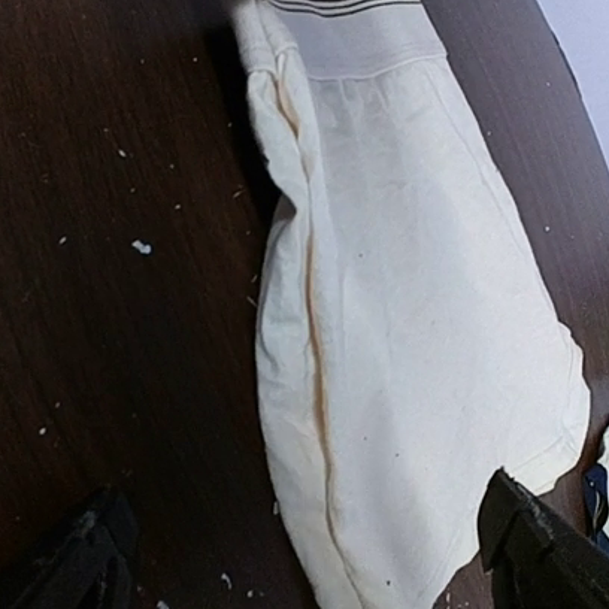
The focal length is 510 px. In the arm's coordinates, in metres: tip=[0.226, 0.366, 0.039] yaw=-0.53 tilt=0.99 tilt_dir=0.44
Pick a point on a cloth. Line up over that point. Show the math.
Cloth: at (420, 363)
Going straight down, the gripper lands at: (229, 500)
Offset right in the picture ≈ 0.071 m
Offset up in the picture ≈ 0.038 m
Picture right, in the arm's axes = (cos(yaw), sin(yaw)) = (cos(-0.53), sin(-0.53)) = (0.863, -0.506)
Picture up, in the arm's axes = (-sin(yaw), cos(yaw)) = (0.506, 0.863)
Move = offset right × picture right + offset up × picture up = 0.071 × (0.863, -0.506) + 0.038 × (0.506, 0.863) = (0.081, -0.003) m
Target = tip + move = (0.226, 0.366) + (0.081, -0.003) = (0.307, 0.363) m
Distance to move = √(0.081² + (-0.003)²) = 0.081 m
Lined up before the move (within 0.02 m)? 0.081 ≥ 0.02, so no
